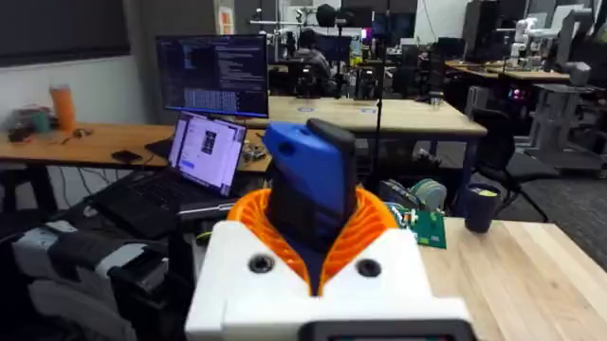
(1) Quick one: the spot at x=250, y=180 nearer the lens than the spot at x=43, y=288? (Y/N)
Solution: N
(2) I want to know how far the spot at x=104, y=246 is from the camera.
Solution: 38.7 centimeters
